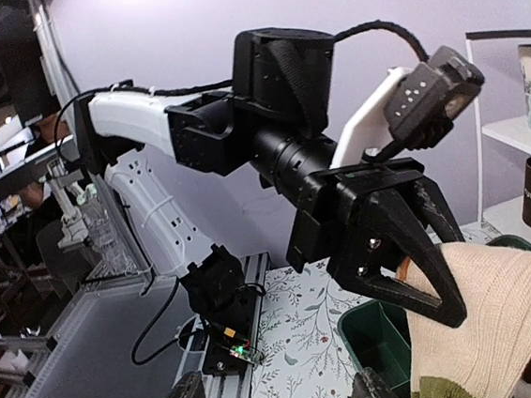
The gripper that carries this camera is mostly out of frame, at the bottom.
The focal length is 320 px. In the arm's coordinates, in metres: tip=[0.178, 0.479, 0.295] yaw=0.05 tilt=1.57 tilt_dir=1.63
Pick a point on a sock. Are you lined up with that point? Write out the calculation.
Sock: pixel (467, 368)
Where the gripper would land if lowered vertically: below the picture
Offset right in the picture ≈ 0.075 m
Offset up in the picture ≈ 0.013 m
Picture right, in the arm's axes = (cos(yaw), sin(yaw)) = (cos(0.05), sin(0.05)) = (0.999, 0.050)
Picture up, in the arm's axes = (-sin(yaw), cos(yaw)) = (-0.050, 0.999)
Move = offset right × picture right + offset up × picture up = 0.075 × (0.999, 0.050) + 0.013 × (-0.050, 0.999) = (0.074, 0.017) m
New position = tip + move = (0.178, 0.479) + (0.074, 0.017) = (0.252, 0.496) m
Distance to move = √(0.074² + 0.017²) = 0.076 m
Lined up (within 0.02 m)? 0.076 ≥ 0.02, so no
